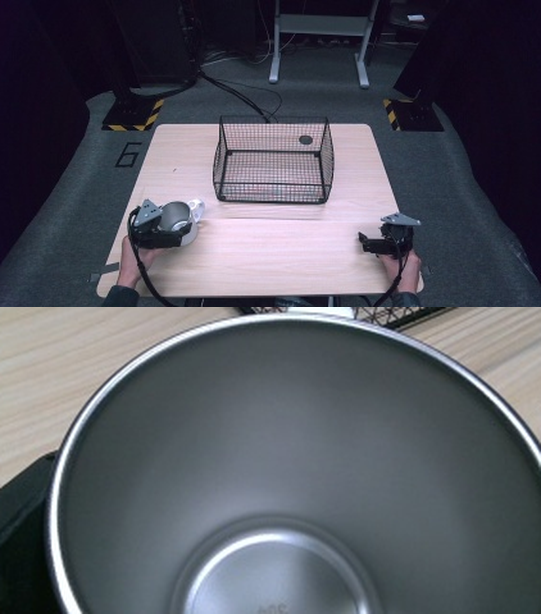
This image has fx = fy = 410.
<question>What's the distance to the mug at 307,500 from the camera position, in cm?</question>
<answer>Approx. 11 cm.</answer>
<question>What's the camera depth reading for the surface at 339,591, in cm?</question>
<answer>Approx. 10 cm.</answer>
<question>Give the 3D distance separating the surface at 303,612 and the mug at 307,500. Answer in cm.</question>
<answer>Approx. 3 cm.</answer>
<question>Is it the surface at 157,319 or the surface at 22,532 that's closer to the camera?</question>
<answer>The surface at 22,532.</answer>
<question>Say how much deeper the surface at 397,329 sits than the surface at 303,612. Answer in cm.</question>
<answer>Approx. 15 cm.</answer>
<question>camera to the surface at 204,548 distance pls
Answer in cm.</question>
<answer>Approx. 10 cm.</answer>
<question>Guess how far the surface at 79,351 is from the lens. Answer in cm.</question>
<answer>Approx. 24 cm.</answer>
